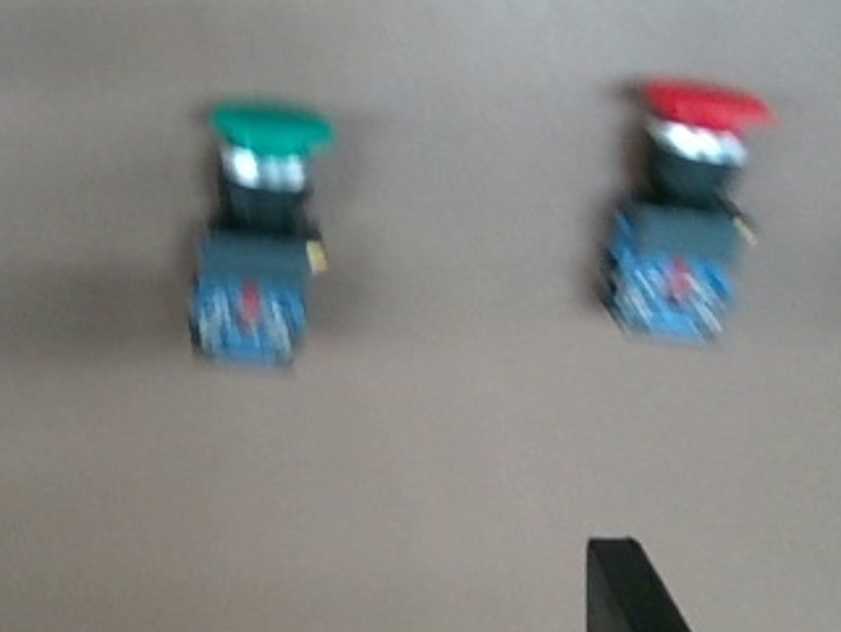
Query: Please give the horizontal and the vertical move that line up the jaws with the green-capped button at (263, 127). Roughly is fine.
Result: left: 2 cm / up: 6 cm
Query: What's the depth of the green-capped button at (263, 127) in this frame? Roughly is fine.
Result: 30 cm
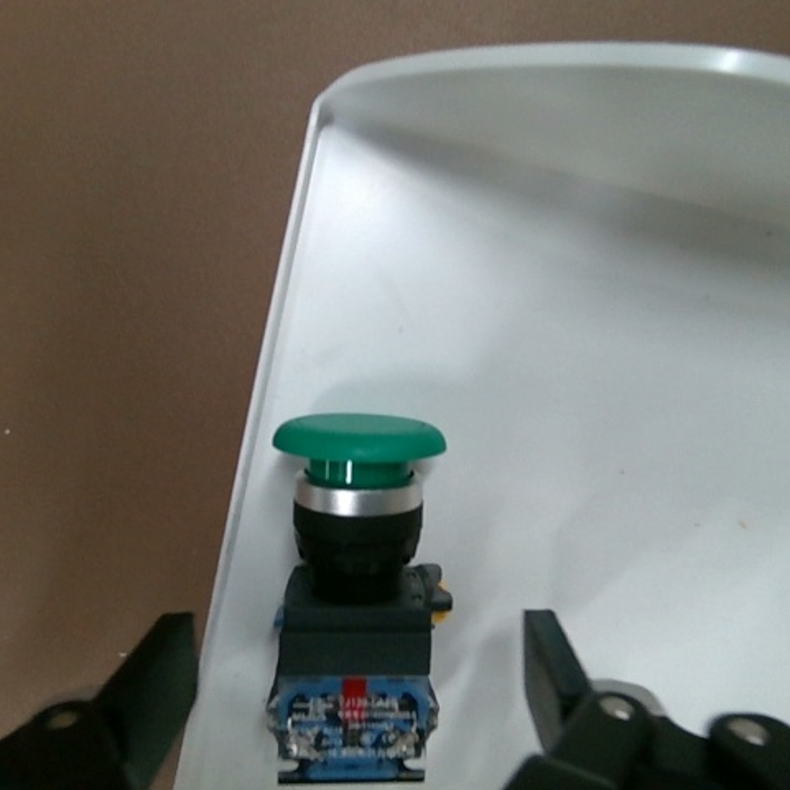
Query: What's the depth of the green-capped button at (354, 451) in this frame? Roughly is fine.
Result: 13 cm
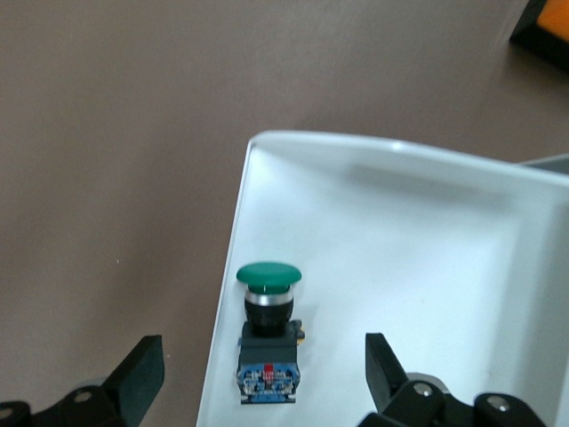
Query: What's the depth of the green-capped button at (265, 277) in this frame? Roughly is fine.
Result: 19 cm
